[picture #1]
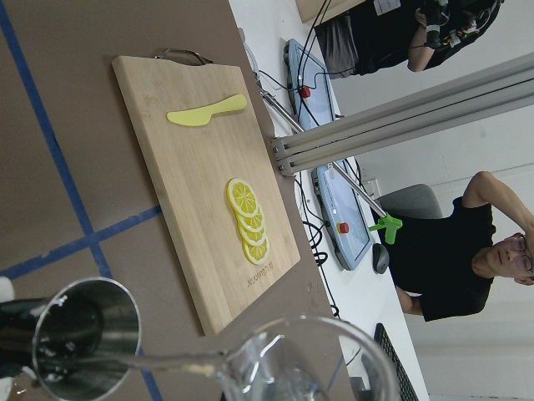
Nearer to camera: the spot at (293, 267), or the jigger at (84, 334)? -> The jigger at (84, 334).
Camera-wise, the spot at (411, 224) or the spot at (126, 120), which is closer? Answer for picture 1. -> The spot at (126, 120).
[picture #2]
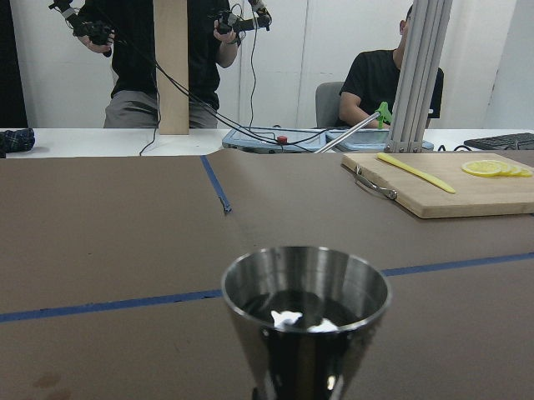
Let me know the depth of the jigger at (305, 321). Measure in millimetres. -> About 138 millimeters.
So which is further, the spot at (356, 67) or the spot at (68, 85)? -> The spot at (68, 85).
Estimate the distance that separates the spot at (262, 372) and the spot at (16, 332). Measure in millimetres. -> About 232 millimeters.
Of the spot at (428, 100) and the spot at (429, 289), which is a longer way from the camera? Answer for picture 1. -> The spot at (429, 289).
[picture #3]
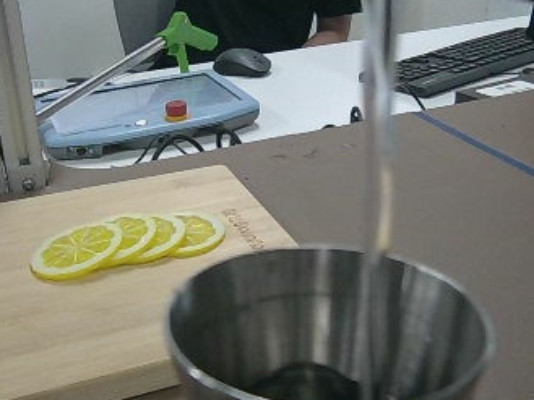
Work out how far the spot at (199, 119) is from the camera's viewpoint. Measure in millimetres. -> About 1002 millimeters.
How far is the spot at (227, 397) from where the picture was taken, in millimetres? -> About 102 millimeters.
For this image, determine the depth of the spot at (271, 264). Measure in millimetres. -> About 137 millimeters.
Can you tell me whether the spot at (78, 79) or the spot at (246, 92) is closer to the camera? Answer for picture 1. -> The spot at (78, 79).
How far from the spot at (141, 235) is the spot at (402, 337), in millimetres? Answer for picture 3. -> About 361 millimeters.
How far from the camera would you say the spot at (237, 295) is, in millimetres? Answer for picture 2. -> About 126 millimeters.
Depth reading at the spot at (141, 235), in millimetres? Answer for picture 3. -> About 481 millimeters.
